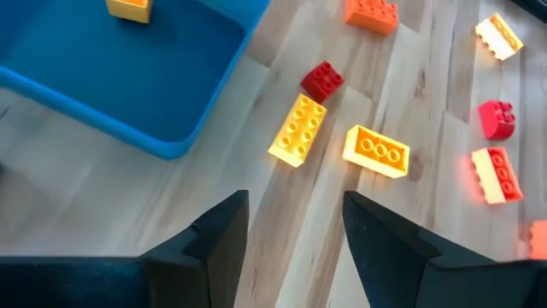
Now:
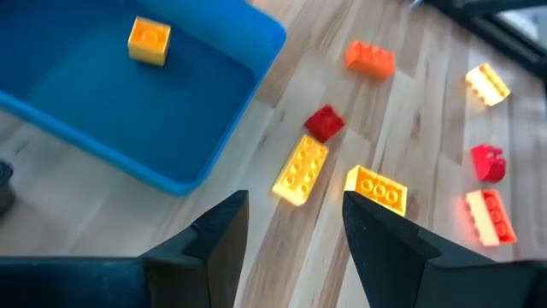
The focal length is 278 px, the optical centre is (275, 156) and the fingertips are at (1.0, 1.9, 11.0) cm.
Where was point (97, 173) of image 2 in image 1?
[83, 138]
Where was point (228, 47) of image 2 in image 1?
[215, 1]
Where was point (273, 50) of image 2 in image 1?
[262, 3]
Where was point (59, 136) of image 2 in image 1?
[39, 100]
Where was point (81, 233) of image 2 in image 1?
[71, 200]
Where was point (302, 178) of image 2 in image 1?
[299, 139]
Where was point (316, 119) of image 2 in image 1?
[313, 77]
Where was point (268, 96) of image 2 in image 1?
[262, 54]
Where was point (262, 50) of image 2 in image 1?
[251, 3]
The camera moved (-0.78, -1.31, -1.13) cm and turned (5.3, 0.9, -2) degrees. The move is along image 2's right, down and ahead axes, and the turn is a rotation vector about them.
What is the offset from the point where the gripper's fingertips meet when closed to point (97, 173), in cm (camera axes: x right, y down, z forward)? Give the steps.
In image 1: (83, 138)
Lens distortion: small
Corrected for the turn = (83, 138) rotated by (-5.3, -0.9, 2) degrees = (77, 157)
Shift in x = 77 - 97 = -20 px
Pixels from centre = 77 - 275 = -198 px
Depth = (focal length * move right - pixels from centre * move ahead) / shift = (278 * (-0.78) - (-198) * (-1.13)) / (-20) = (-216.84 - 223.74) / (-20) = -440.58 / (-20) = 22.0 cm
Right of the camera ≈ -14.3 cm
Down from the camera ≈ 1.3 cm
Offset = (right, down, depth) - fingertips = (-14.3, 1.3, 22.0) - (1.0, 1.9, 11.0) = (-15.3, -0.6, 11.0) cm
Between the fingers? no
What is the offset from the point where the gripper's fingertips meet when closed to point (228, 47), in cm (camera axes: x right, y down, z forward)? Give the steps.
In image 1: (215, 1)
Lens distortion: small
Corrected for the turn = (215, 1) rotated by (-5.3, -0.9, 2) degrees = (218, 31)
Shift in y = 31 - 47 = -16 px
Pixels from centre = 31 - 156 = -125 px
Depth = (focal length * move down - pixels from centre * move ahead) / shift = (278 * (-1.31) - (-125) * (-1.13)) / (-16) = (-364.18 - 141.25) / (-16) = -505.43 / (-16) = 31.6 cm
Right of the camera = (x - centre x) * depth / focal length = (228 - 275) * 31.6 / 278 = -5.3 cm
Down from the camera = (y - centre y) * depth / focal length = (47 - 156) * 31.6 / 278 = -12.4 cm
Offset = (right, down, depth) - fingertips = (-5.3, -12.4, 31.6) - (1.0, 1.9, 11.0) = (-6.3, -14.3, 20.6) cm
Between the fingers? no
